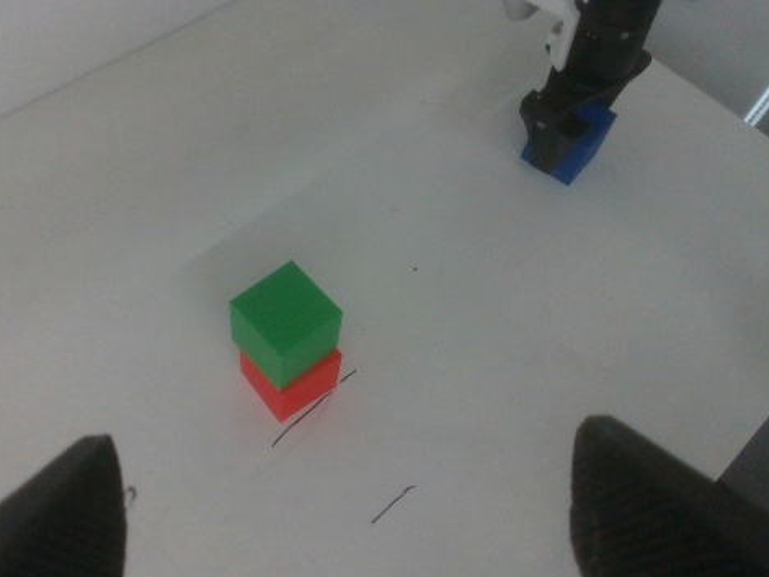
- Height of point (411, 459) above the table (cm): 0.0
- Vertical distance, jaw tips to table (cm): 37.3
